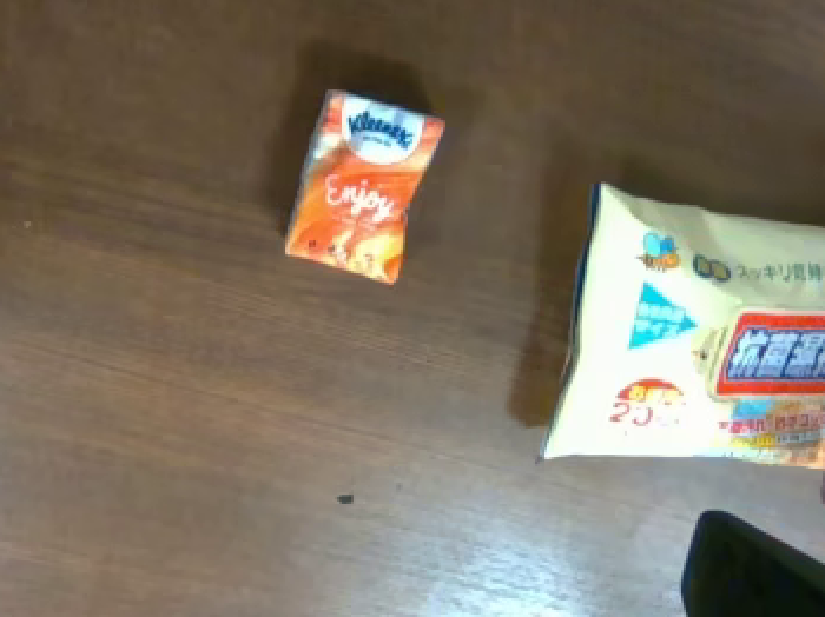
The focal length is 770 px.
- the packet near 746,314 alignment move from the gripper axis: Right 19.5 cm / down 9.1 cm.
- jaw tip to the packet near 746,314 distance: 31.9 cm.
